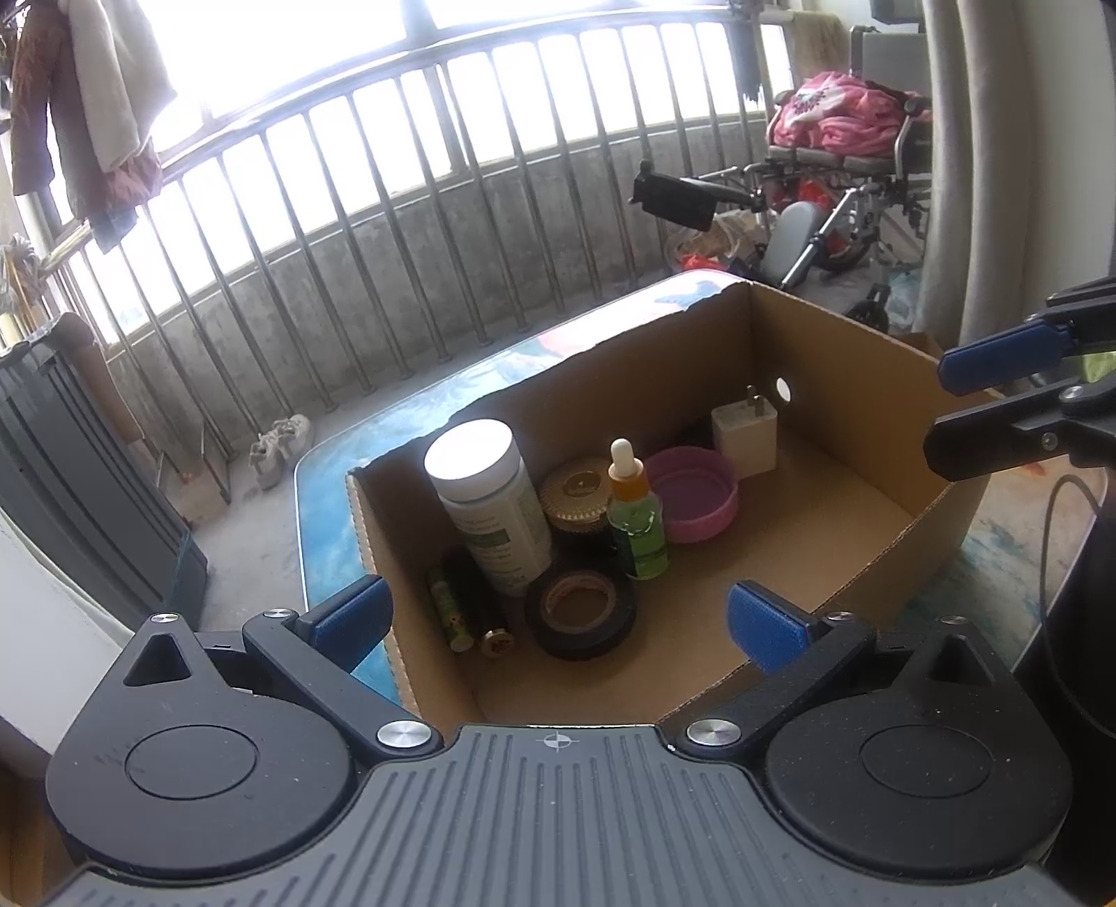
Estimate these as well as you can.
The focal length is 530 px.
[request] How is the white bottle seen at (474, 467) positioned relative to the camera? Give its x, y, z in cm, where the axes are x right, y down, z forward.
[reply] -4.7, 0.2, 26.4
